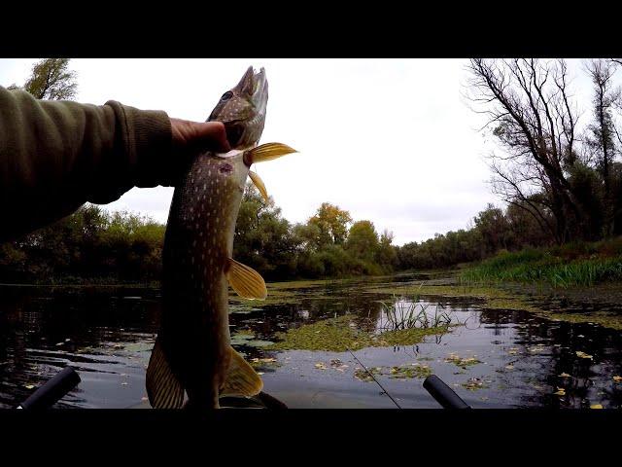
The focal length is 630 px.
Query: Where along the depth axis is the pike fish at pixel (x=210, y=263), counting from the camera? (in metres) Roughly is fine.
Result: Approx. 0.84 metres
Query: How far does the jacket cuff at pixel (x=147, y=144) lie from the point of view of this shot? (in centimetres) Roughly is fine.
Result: Approx. 74 centimetres
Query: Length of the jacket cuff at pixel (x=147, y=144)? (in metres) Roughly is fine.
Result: Approx. 0.09 metres
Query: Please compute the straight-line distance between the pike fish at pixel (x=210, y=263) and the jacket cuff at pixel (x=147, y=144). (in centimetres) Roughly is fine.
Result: Approx. 18 centimetres
